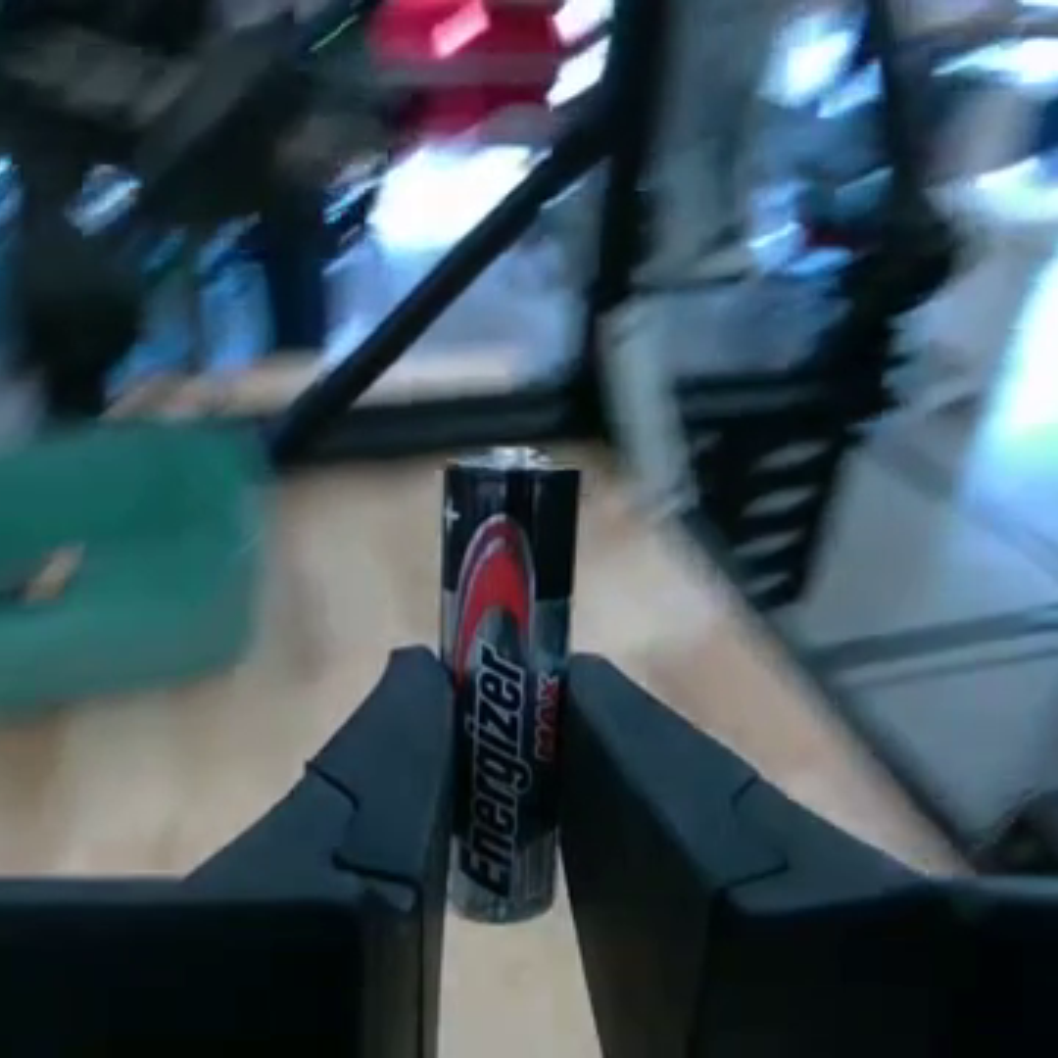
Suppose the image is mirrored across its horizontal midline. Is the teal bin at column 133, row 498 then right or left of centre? Left
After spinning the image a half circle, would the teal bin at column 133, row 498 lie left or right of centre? Right
